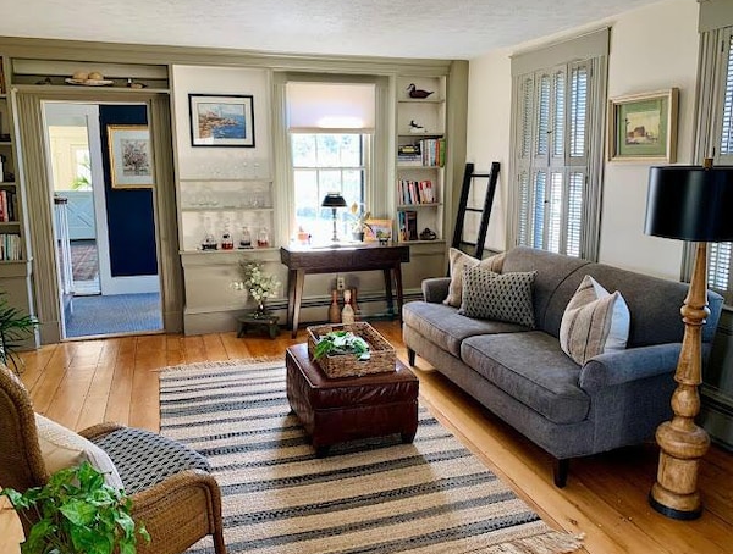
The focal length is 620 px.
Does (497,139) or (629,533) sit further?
(497,139)

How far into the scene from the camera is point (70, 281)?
693 centimetres

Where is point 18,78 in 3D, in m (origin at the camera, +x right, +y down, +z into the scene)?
(-2.67, -1.53, 4.73)

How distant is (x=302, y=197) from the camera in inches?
222

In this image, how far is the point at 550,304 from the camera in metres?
3.79

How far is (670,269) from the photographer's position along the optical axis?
3509 millimetres

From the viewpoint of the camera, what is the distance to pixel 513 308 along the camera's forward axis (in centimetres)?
387

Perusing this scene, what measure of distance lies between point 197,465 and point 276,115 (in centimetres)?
384

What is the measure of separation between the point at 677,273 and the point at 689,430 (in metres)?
1.13

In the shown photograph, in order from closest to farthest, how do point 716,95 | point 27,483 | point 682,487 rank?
1. point 27,483
2. point 682,487
3. point 716,95

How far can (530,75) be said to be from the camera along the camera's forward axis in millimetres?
4676

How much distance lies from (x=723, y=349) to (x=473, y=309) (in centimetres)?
142

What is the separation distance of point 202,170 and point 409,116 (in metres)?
1.97

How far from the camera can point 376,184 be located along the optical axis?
5825mm

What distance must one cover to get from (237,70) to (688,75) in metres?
3.48

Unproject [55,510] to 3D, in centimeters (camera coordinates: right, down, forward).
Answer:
(-71, 54, 140)

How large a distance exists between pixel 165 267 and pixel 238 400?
2.00m

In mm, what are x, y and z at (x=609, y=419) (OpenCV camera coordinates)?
(1110, 652, 2828)

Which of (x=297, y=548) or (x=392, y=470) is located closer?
(x=297, y=548)

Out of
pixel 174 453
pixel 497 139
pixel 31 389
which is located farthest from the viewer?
pixel 497 139

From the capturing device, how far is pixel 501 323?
3.89 meters

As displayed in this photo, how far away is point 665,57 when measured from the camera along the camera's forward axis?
11.4 feet

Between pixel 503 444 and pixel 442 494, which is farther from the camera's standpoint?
pixel 503 444
